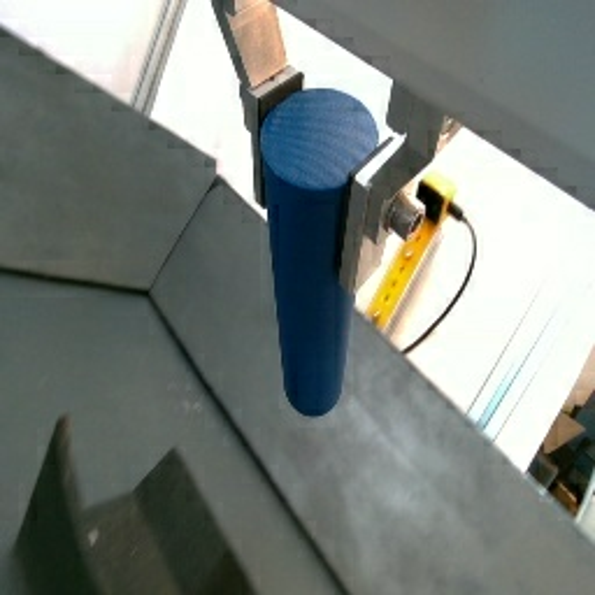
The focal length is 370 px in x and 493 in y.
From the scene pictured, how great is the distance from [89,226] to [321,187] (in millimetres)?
443

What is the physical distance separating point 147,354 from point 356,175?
1.273 ft

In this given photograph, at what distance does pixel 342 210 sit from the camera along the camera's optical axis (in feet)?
0.389

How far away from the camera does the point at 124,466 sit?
30.5 centimetres

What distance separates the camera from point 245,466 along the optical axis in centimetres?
39.5

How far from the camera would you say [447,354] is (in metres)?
0.522

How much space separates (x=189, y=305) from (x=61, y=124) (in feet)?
0.752

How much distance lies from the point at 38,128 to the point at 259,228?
30.1 cm

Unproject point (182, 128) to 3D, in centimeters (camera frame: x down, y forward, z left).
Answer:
(-30.3, 85.5, 25.5)

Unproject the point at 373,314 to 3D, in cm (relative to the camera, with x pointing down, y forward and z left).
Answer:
(1.6, 54.1, -12.3)

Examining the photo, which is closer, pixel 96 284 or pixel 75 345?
pixel 75 345

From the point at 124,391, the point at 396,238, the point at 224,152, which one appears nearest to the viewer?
the point at 124,391

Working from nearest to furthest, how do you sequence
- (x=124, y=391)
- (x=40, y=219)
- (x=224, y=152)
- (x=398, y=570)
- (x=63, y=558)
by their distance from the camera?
(x=63, y=558) < (x=398, y=570) < (x=124, y=391) < (x=40, y=219) < (x=224, y=152)

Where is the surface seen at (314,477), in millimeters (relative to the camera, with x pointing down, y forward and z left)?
(142, 388, -26)

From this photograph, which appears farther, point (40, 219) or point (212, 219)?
point (212, 219)

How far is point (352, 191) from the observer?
11.0cm

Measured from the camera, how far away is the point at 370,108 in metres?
0.624

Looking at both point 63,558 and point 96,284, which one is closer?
point 63,558

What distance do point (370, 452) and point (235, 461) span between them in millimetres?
147

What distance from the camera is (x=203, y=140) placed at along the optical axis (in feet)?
2.642

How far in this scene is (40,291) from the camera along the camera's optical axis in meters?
0.402

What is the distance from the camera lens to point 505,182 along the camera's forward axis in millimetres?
502

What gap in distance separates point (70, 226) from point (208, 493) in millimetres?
300
